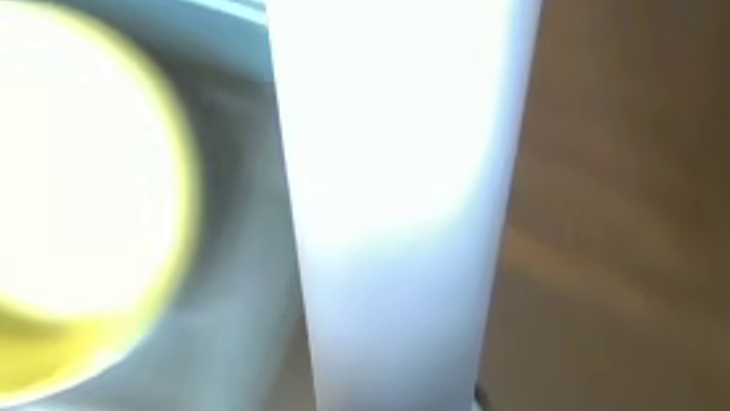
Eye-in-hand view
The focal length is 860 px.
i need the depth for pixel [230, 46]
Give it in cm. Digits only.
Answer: 32.3
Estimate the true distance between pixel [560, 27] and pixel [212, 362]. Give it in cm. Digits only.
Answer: 18.0
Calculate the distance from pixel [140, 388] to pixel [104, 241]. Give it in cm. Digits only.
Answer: 6.4
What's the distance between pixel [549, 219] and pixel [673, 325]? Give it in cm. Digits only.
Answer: 6.0
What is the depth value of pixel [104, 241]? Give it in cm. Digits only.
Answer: 28.9
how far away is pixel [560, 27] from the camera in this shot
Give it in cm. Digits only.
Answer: 32.1
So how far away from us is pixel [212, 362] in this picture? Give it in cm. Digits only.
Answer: 31.8
